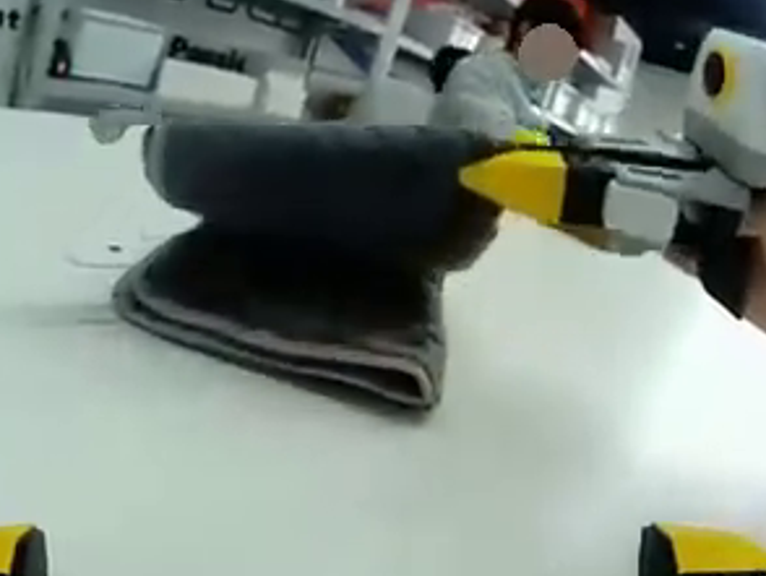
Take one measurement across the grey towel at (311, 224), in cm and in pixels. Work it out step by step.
Actual span: about 11.3 cm
Edges: (281, 373), (332, 128)
Span in the image = sqrt((332 - 281)^2 + (373 - 128)^2) = 250 px
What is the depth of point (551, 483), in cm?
22.2
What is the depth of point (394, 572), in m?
0.154
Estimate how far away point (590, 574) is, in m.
0.168
